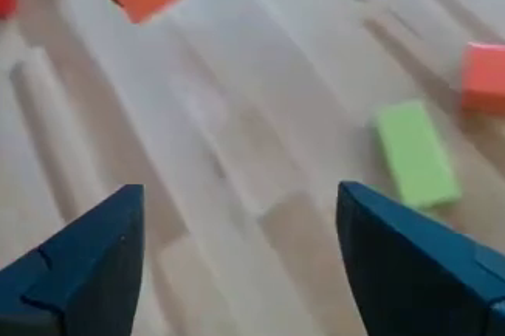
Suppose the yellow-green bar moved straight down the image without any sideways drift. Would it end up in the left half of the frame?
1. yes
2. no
2.

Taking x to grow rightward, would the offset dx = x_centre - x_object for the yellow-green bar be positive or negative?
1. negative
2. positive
1.

